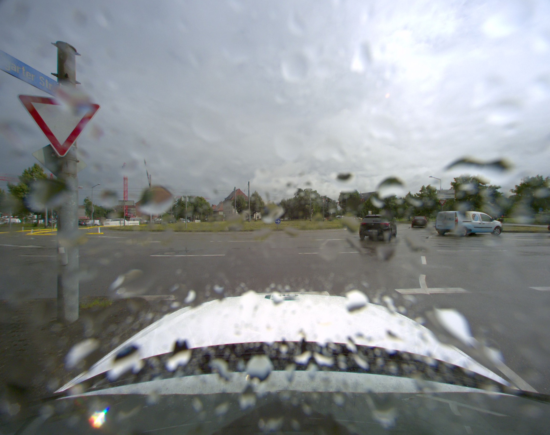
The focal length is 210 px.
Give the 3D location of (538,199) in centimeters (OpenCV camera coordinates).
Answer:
(6464, -420, 5117)

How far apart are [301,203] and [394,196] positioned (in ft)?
103

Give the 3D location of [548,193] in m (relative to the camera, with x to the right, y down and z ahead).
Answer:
(64.21, -5.39, 48.94)

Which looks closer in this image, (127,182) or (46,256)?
(127,182)

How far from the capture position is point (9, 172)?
8.10ft

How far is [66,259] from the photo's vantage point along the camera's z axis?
7.49 m

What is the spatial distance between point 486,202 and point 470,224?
32.3 meters

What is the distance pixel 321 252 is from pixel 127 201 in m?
34.7

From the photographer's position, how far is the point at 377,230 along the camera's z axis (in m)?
11.7

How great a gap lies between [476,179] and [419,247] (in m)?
41.1

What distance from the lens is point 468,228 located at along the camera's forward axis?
48.3 feet

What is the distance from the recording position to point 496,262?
21.8ft

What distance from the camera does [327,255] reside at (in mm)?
7760

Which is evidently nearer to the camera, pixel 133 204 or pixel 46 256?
pixel 46 256

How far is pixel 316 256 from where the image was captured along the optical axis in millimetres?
7666

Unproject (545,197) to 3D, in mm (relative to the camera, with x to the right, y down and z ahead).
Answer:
(63898, -4376, 49315)

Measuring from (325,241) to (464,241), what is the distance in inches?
310

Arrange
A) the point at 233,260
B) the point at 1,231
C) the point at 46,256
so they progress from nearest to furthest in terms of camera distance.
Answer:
1. the point at 233,260
2. the point at 46,256
3. the point at 1,231

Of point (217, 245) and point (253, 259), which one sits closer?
point (253, 259)

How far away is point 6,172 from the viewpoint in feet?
8.10

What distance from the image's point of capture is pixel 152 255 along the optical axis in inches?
311

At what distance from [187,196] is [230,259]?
14.7 meters

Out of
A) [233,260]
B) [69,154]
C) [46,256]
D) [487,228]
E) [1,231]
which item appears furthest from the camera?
[1,231]
